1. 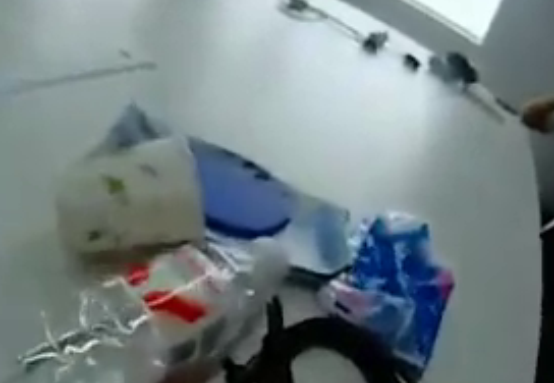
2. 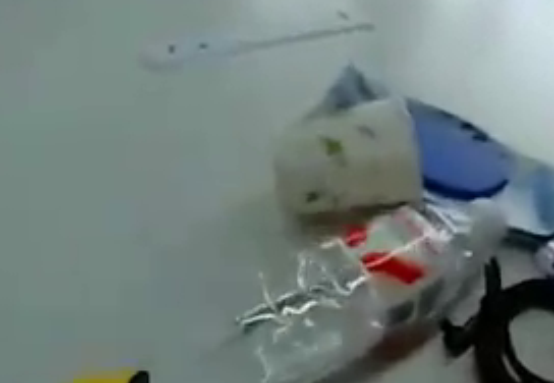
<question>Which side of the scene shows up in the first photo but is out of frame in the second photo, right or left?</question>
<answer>right</answer>
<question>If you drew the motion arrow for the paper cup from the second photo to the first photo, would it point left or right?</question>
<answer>left</answer>
